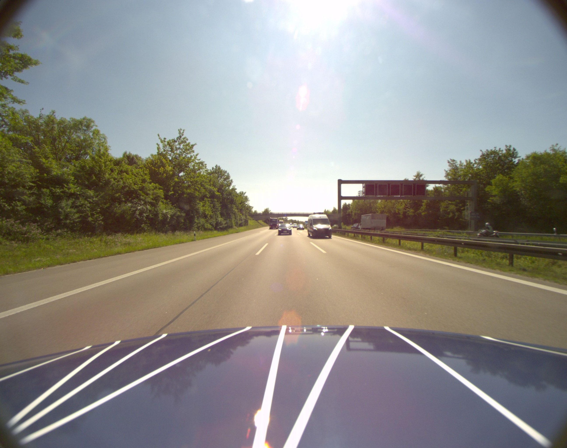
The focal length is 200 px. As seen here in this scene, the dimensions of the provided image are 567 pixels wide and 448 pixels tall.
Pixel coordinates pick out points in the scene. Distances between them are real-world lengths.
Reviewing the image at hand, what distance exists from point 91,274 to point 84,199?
10.6 metres

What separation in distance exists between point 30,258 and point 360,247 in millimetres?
17923

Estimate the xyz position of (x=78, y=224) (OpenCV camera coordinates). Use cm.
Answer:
(-1412, -9, 1362)

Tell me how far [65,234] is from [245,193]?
62.0m

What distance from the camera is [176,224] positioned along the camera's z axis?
25057mm

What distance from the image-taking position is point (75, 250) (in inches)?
480

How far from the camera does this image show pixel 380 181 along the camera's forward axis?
3002cm

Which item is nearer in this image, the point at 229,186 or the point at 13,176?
the point at 13,176

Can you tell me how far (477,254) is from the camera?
713 centimetres

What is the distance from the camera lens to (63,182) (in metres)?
13.0

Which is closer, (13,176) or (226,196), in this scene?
(13,176)

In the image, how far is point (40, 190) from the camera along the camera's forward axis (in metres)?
12.1

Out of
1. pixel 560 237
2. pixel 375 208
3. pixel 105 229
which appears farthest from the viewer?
pixel 375 208

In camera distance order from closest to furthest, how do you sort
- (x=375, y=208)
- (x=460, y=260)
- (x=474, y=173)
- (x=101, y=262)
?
1. (x=460, y=260)
2. (x=101, y=262)
3. (x=474, y=173)
4. (x=375, y=208)

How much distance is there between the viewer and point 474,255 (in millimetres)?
8654

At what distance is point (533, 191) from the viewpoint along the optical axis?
77.4 feet

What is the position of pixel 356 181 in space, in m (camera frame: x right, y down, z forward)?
(10.81, -6.73, 30.20)

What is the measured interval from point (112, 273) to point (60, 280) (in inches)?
51.2

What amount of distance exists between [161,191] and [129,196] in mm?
4957

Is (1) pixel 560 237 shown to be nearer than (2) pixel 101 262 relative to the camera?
No

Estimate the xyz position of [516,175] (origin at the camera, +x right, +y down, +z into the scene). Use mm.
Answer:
(29334, -6466, 25229)

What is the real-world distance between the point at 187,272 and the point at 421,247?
1210 cm

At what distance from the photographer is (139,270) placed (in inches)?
306
